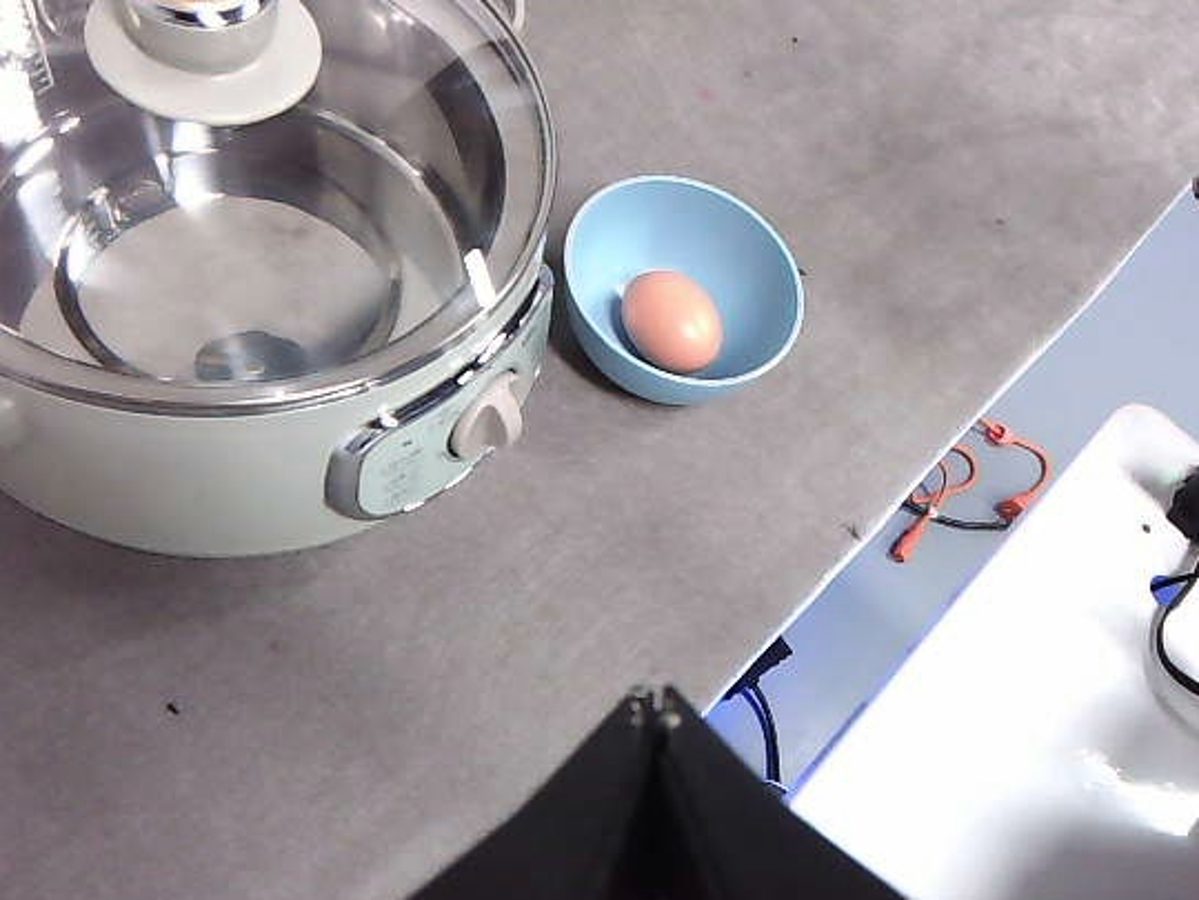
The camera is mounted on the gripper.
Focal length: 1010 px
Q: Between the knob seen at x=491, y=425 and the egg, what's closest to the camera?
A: knob
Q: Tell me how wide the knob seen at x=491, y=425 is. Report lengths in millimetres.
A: 33
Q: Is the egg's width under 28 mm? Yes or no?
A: No
